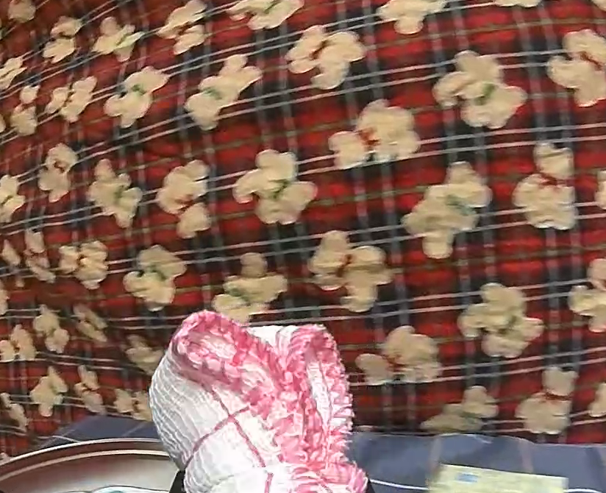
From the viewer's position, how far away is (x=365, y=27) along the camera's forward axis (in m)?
0.401

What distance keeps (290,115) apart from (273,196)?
7.9 centimetres

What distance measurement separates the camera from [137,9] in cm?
48.6

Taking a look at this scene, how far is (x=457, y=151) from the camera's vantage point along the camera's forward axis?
1.242 feet

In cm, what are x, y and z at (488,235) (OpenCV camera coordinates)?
(16.4, -1.7, 38.0)

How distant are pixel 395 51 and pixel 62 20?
45.0 centimetres

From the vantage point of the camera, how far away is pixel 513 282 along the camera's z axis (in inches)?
14.93

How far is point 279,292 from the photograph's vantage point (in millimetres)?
439

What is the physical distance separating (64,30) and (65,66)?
68mm

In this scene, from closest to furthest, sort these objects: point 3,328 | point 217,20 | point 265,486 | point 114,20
point 265,486
point 217,20
point 114,20
point 3,328

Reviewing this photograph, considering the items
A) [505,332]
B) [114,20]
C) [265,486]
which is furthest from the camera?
[114,20]

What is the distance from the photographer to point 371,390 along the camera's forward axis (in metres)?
0.427

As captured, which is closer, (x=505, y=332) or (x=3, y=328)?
(x=505, y=332)

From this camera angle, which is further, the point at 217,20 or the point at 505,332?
the point at 217,20

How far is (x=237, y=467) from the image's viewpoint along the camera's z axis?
0.087 metres

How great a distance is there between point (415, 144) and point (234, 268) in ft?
0.694

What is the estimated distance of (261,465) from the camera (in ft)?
0.284

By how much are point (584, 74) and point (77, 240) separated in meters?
0.570

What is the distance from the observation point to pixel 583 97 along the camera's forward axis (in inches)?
13.46

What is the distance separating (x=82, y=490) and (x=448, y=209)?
0.406 m

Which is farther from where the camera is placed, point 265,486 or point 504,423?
point 504,423

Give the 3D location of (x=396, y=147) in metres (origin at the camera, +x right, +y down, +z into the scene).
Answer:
(0.083, -0.091, 0.393)

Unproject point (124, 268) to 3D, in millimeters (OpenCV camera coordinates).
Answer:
(-200, 18, 486)
